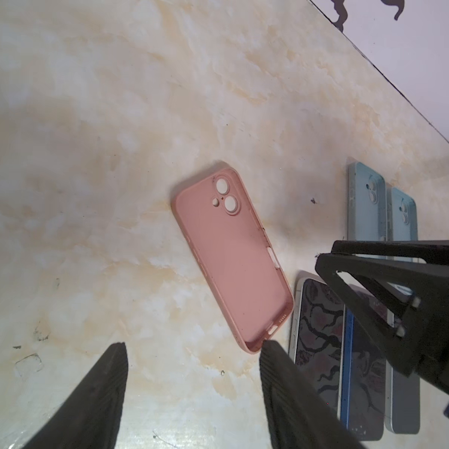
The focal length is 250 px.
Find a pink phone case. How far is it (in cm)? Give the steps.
Position in the image: (227, 239)
Edge pixels: (199, 180), (274, 332)
Span in pixels = √((274 - 199)² + (332 - 180)²) = 169 px
Real span ≈ 15.6 cm
Distance from the camera = focal length × real span / span in pixels = 250 × 15.6 / 169 = 23.1 cm
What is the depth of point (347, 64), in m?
0.400
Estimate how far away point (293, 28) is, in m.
0.342
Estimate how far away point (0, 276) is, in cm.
15.1
